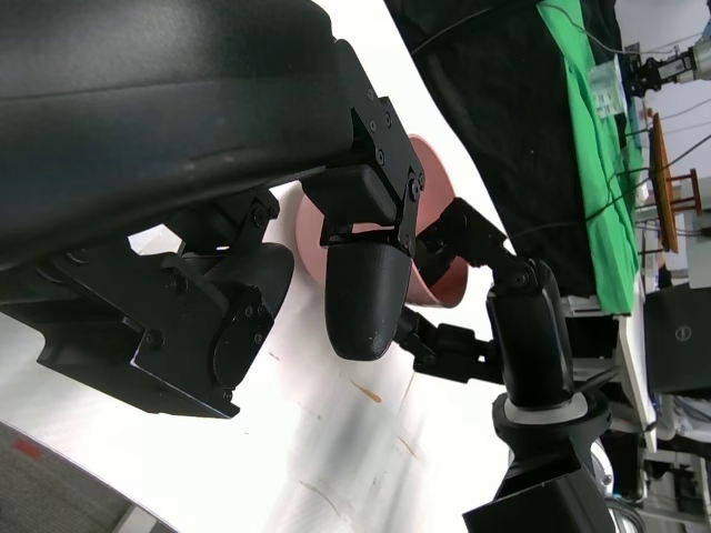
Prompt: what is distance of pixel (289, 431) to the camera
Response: approximately 31.1cm

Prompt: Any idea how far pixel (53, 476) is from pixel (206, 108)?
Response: approximately 96.6cm

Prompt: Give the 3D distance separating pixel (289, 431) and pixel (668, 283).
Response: approximately 175.0cm

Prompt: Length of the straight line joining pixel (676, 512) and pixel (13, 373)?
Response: approximately 417.1cm

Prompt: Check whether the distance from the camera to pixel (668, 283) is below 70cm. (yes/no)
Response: no

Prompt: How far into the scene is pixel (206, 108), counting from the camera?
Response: approximately 7.0cm

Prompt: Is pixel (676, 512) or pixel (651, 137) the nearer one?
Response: pixel (651, 137)

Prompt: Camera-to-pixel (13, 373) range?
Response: approximately 19.3cm

